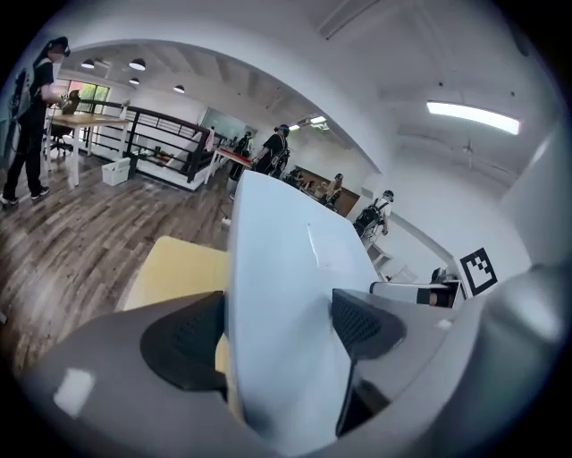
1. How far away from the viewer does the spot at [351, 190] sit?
3.97 m.
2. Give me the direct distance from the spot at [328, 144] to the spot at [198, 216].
6.05 m.
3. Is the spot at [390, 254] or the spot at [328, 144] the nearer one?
The spot at [390, 254].
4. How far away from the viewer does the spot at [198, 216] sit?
1.61 m.
